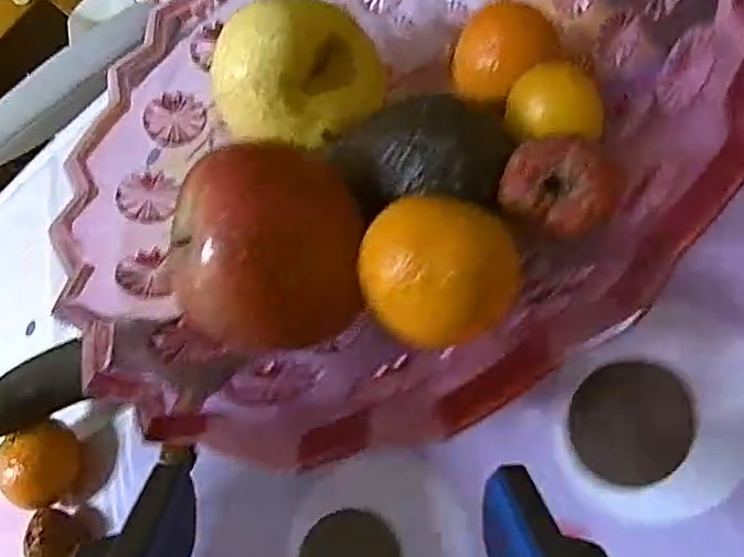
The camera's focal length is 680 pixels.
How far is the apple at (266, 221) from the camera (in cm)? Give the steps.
Real span ≈ 5.8 cm
Opposite edges: (265, 350), (268, 142)
Span in the image = √((268 - 265)² + (350 - 142)²) = 208 px
Distance from the camera = focal length × real span / span in the image = 680 × 5.8 / 208 = 19.0 cm
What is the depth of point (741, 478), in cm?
15.9
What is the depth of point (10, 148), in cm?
49.9
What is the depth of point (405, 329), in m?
0.168
